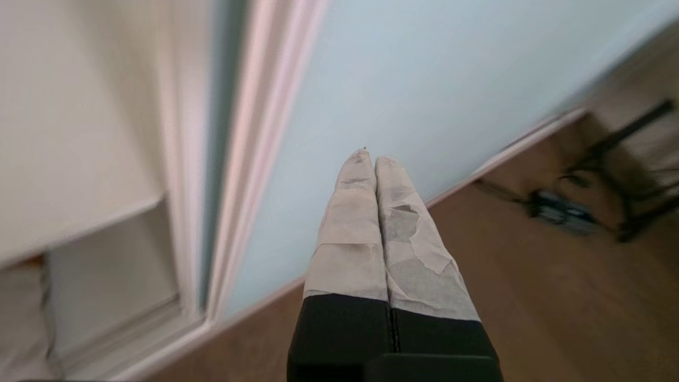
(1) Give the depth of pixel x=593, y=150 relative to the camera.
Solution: Looks like 159 cm.
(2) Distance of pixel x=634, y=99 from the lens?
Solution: Estimated at 158 cm.
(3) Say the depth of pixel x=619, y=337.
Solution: Looks like 126 cm.
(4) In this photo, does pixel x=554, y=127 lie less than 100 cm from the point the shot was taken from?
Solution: No
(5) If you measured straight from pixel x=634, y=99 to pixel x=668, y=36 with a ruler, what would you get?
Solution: The distance is about 26 cm.
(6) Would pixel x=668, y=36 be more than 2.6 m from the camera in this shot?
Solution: No
